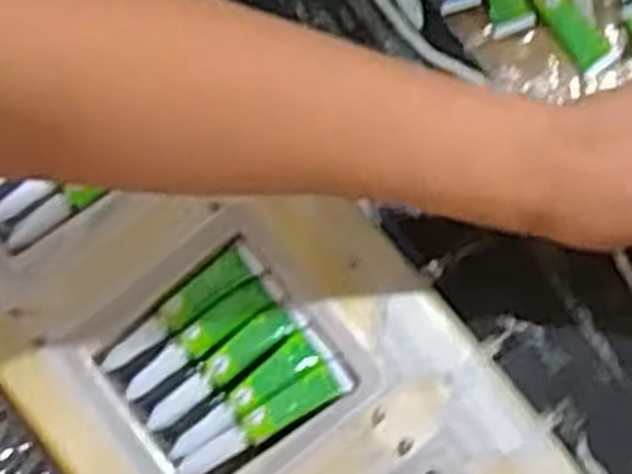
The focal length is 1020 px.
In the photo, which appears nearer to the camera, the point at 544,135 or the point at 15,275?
the point at 544,135

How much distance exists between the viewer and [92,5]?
0.31 meters

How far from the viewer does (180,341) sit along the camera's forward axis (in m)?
0.46

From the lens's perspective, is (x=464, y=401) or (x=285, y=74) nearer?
(x=285, y=74)

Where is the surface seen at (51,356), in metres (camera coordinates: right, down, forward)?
(-0.114, 0.052, 0.457)

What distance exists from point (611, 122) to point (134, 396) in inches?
9.28

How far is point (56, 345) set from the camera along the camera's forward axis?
457 mm

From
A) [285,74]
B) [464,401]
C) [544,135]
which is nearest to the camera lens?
[285,74]

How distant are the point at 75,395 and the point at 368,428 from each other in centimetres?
12.9

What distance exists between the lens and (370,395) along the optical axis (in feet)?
1.44

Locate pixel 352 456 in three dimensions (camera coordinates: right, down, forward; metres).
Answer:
(0.016, 0.095, 0.436)

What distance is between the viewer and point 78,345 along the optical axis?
1.502 feet

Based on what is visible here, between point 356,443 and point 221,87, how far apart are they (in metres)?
0.18

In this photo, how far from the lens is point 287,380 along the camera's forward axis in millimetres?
444

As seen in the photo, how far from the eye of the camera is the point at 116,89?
1.053 feet

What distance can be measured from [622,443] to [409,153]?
0.636 ft

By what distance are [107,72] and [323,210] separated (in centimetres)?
15.7

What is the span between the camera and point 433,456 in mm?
432

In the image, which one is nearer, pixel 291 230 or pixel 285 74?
pixel 285 74

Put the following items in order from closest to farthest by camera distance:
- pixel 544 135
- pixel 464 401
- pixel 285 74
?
pixel 285 74 → pixel 544 135 → pixel 464 401

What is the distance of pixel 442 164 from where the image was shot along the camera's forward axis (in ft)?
1.21

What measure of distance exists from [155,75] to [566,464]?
24.0 cm

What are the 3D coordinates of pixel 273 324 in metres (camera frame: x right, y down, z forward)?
(-0.018, 0.039, 0.452)
